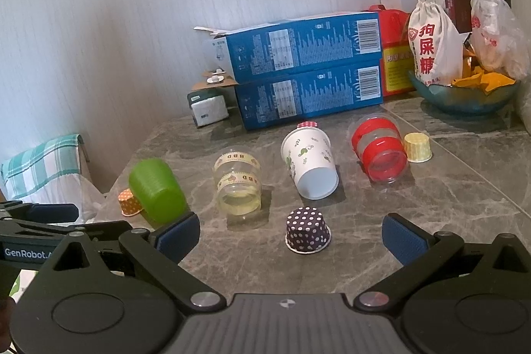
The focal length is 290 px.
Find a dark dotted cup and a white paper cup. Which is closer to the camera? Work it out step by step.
Dark dotted cup: at (309, 235), depth ~ 27.5 cm
White paper cup: at (306, 148), depth ~ 35.9 cm
Depths: 27.5 < 35.9
Answer: dark dotted cup
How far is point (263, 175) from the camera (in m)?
0.435
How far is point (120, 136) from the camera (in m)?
0.793
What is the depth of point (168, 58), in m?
0.734
